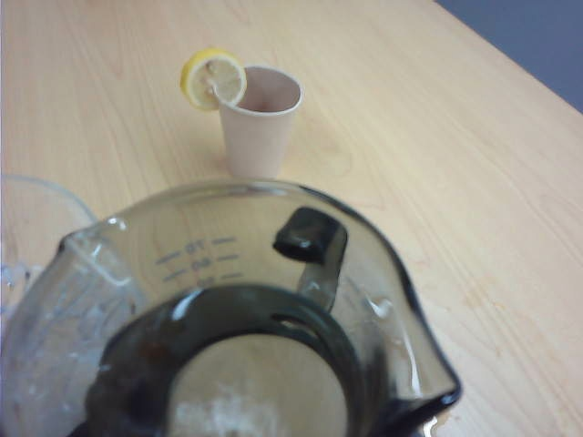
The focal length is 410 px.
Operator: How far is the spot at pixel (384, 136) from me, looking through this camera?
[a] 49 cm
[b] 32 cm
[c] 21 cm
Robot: a
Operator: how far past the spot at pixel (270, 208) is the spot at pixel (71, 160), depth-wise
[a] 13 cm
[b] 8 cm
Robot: a
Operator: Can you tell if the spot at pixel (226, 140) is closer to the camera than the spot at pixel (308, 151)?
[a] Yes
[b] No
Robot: a
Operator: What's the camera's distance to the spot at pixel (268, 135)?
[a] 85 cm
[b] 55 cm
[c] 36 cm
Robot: c
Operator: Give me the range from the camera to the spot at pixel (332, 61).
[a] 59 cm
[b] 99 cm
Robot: a
